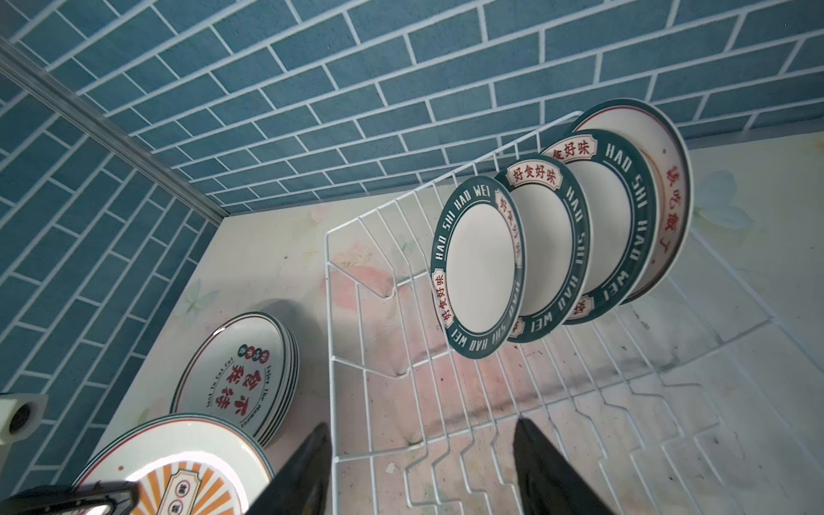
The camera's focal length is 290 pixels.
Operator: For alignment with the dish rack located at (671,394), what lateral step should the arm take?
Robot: Right: 24.0 cm
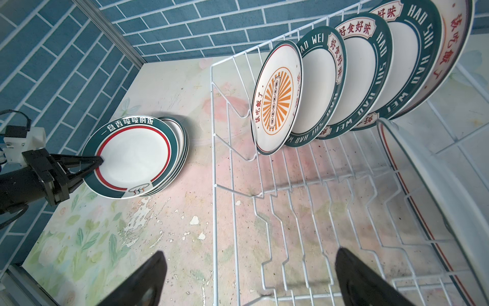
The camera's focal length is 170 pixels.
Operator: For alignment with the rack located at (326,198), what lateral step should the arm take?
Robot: Right: 13.9 cm
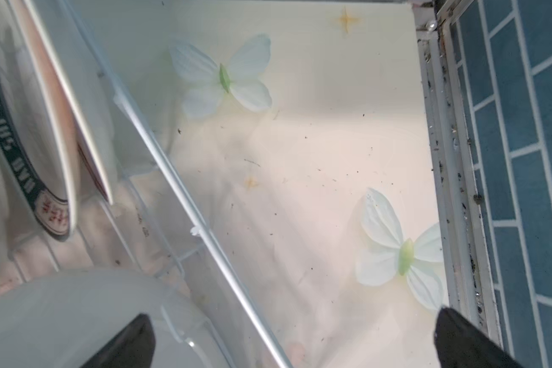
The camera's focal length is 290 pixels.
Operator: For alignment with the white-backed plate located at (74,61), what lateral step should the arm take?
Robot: Left: 10.2 cm
